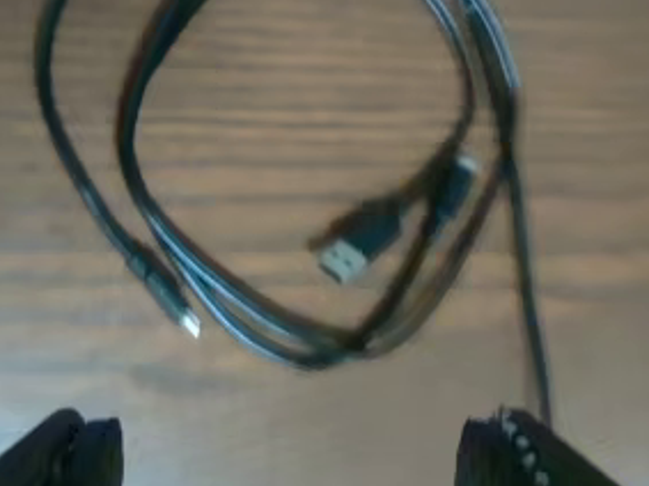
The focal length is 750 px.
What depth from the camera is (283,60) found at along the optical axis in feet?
0.85

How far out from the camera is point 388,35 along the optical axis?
0.923 feet

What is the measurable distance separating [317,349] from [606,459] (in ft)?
0.54

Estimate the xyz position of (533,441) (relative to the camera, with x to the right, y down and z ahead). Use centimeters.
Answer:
(2.4, 2.3, 8.9)

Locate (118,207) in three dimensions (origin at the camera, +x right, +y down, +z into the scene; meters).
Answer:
(-0.065, -0.011, 0.232)

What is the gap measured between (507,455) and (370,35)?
211 millimetres

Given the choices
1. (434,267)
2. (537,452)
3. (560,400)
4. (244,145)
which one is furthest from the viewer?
(560,400)

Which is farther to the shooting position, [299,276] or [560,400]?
[560,400]

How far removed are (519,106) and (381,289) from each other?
0.335 feet

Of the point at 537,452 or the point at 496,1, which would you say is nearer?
the point at 537,452

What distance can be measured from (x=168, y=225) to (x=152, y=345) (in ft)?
0.13

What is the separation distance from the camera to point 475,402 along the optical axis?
0.31 metres

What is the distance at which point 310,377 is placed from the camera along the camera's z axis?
0.27 m

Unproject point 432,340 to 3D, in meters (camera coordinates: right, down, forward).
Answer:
(0.042, 0.038, 0.297)

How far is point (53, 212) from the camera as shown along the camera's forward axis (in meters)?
0.22

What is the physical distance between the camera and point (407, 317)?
0.951 ft

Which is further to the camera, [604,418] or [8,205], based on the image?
[604,418]

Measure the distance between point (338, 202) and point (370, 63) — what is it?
55 mm

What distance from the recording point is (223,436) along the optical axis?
0.834 ft

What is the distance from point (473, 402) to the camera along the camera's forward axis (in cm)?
30.9

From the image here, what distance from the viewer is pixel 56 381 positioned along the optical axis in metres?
0.23

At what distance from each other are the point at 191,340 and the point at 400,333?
0.08 m

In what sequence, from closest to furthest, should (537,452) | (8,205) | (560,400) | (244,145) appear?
(537,452) → (8,205) → (244,145) → (560,400)
